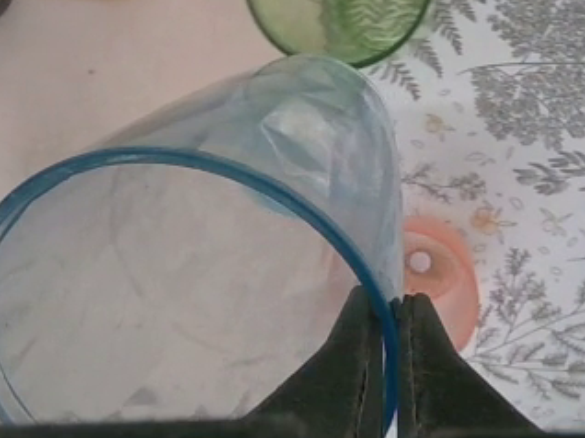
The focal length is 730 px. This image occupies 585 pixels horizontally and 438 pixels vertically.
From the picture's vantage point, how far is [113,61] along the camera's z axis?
485 millimetres

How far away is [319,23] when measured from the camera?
0.34 meters

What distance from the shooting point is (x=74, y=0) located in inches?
19.09

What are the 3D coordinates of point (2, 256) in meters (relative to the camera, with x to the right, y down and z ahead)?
(-0.054, 0.007, 0.147)

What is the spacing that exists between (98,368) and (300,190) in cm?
7.2

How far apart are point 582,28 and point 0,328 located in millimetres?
364

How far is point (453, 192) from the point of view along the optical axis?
0.44 m

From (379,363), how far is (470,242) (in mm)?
353

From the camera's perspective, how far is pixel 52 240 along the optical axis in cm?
16.0

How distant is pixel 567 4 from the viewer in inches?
15.94

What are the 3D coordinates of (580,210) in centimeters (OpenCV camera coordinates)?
(17.6, -0.5, 42.3)

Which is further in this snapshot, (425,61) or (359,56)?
(425,61)

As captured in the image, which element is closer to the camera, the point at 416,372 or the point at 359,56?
the point at 416,372

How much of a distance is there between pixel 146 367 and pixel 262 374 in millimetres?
28

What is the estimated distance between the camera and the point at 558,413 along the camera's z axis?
1.469 feet

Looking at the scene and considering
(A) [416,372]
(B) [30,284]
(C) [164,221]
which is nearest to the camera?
(A) [416,372]

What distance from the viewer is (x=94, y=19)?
1.586 feet

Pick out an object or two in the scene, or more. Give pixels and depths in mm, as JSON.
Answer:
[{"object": "pale blue tumbler", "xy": [183, 260], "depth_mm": 198}]
